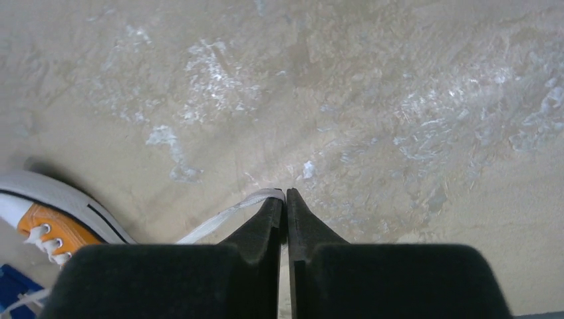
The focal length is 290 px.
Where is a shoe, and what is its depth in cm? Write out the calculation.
Position in the image: (65, 222)
Edge pixels: (39, 248), (80, 191)
Span in pixels = √((80 - 39)² + (248 - 191)²) = 70 px
Actual span ≈ 6.5 cm
Depth = focal length · actual span / span in pixels = 290 · 6.5 / 70 = 26.9 cm
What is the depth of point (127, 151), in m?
0.257
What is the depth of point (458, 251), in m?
0.034
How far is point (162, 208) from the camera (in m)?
0.284
